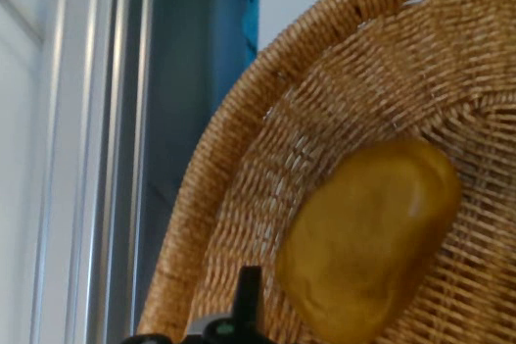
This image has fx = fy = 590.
The span of the potato from edge to edge is 0.056 metres.
The longest visible dimension of the potato is 0.087 metres.
